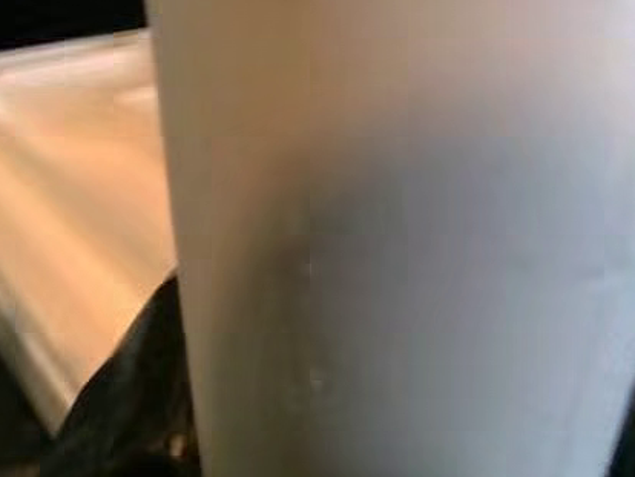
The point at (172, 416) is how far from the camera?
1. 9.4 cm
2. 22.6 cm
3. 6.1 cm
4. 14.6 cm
3. 6.1 cm

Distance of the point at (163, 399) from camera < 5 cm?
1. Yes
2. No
2. No

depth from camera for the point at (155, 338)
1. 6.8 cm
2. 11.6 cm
1. 6.8 cm

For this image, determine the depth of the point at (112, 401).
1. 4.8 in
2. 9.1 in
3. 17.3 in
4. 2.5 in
4. 2.5 in

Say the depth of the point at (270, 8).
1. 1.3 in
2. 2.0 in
2. 2.0 in

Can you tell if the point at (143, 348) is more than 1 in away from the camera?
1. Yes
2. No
1. Yes

